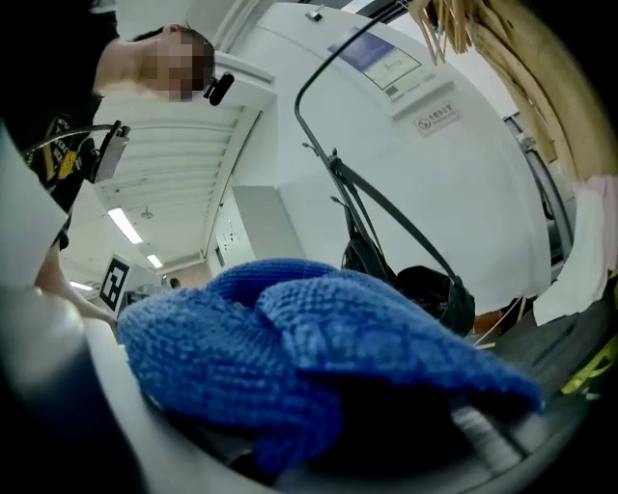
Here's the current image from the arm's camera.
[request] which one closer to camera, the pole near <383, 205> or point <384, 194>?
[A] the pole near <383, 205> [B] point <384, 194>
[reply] A
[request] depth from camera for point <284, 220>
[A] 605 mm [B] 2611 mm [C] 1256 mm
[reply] C
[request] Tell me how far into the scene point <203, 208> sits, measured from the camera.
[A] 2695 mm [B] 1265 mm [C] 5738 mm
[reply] A
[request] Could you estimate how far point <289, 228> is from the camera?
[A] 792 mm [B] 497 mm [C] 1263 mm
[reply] C
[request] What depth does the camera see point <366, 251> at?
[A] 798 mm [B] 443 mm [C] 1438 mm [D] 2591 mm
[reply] B
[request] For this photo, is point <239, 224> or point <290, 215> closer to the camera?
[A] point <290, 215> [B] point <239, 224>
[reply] B
